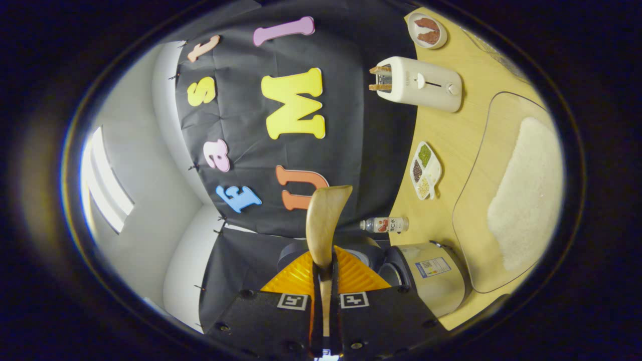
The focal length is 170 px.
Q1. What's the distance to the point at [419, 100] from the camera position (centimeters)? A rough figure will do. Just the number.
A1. 24

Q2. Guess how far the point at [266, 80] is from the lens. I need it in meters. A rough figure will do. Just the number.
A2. 0.56

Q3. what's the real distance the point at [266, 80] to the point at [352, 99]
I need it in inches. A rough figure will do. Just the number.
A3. 16

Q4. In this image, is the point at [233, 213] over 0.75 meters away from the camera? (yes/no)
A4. yes

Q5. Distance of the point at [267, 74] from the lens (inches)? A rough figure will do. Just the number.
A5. 21

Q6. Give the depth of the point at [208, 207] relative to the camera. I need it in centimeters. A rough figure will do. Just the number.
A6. 182

